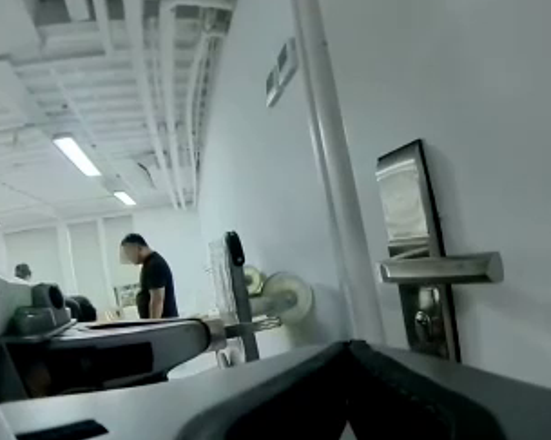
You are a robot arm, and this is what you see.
How far from the camera would you say the lock plate at 415,245 is? A rough figure will do.
=> 256 mm
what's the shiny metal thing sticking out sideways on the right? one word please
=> handle
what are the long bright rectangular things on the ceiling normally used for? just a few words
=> lighting up the room
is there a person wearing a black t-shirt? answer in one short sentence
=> yes, someone in the background has a black t-shirt on.
The point at 472,203 — depth? A rough figure will do.
=> 198 mm
